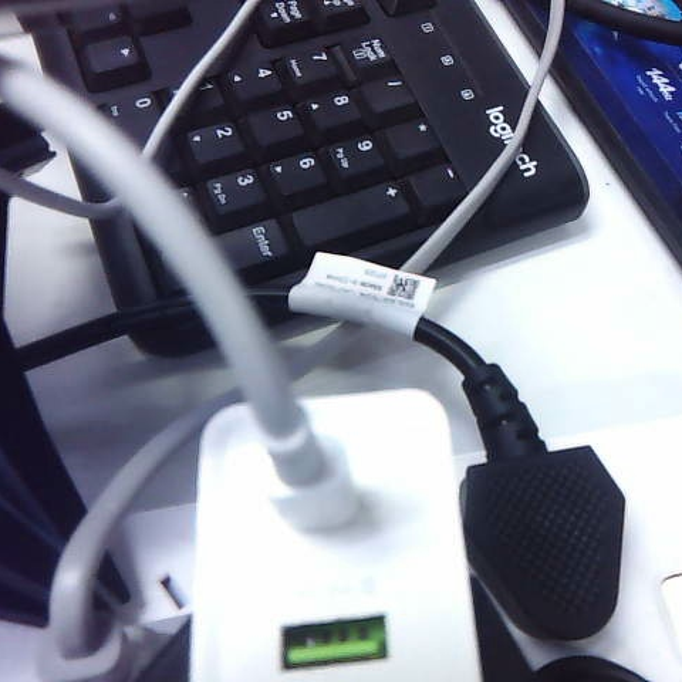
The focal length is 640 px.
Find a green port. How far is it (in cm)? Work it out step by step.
Pixel: (331, 642)
Opposite edges: (283, 649), (385, 636)
Size in the image = sqrt((385 - 283)^2 + (649 - 636)^2) = 103 px
Real size: about 1.3 cm
Distance from the camera = focal length * real size / size in the image = 640 * 1.3 / 103 = 8.1 cm
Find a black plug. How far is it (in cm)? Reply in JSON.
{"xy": [543, 512], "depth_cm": 13.1}
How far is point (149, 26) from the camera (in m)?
0.21
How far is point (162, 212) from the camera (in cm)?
7.1
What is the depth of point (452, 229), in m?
0.20
